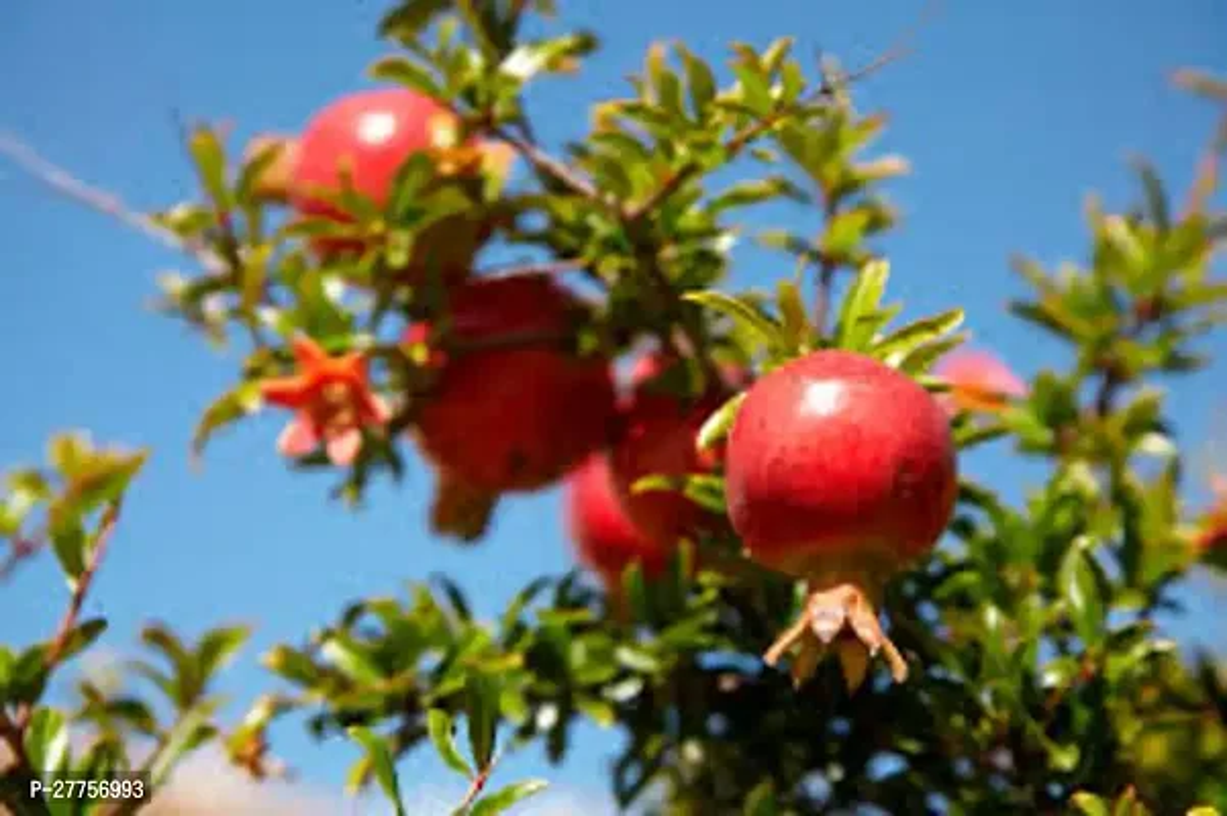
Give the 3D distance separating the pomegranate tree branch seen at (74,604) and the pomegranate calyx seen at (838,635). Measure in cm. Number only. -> 28.4
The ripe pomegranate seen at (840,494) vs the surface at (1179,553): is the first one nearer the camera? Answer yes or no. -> yes
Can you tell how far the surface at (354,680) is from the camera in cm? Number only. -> 114.9
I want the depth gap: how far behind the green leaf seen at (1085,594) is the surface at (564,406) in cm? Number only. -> 15.7
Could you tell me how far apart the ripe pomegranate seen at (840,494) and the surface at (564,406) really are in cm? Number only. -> 34.0
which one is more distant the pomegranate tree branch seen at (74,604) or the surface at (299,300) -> surface at (299,300)
